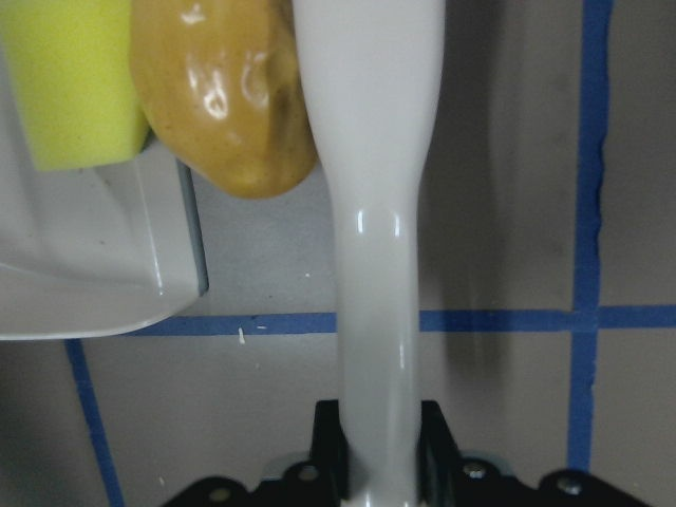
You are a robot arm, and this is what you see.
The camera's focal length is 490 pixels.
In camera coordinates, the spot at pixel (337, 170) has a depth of 12.8 centimeters.
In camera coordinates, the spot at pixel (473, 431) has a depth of 22.0 centimeters.
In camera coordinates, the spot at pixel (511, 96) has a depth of 17.6 centimeters.
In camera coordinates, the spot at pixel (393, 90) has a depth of 12.2 centimeters.
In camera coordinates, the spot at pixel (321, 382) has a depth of 22.7 centimeters.
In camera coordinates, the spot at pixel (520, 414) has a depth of 21.4 centimeters.
